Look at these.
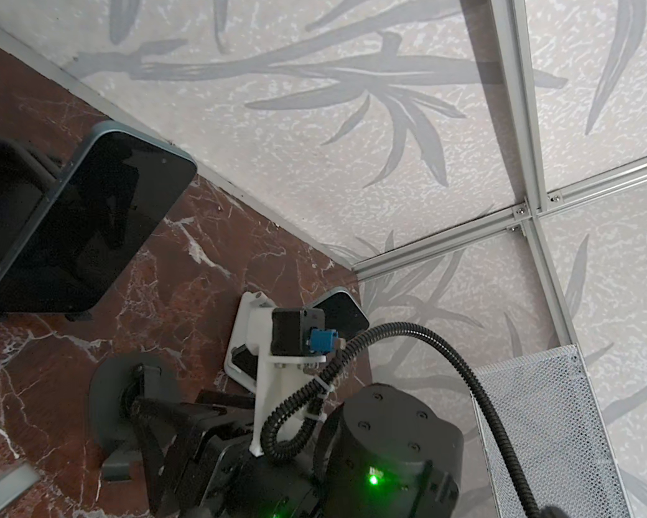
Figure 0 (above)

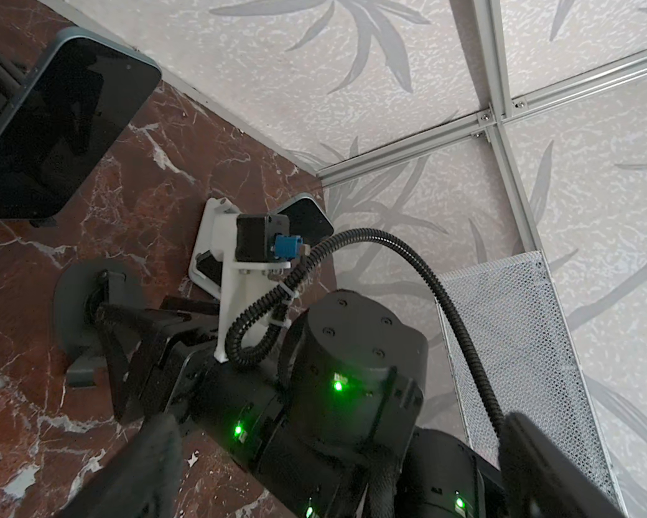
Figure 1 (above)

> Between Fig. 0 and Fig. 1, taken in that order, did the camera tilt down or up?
down
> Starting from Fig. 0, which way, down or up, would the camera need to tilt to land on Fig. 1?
down
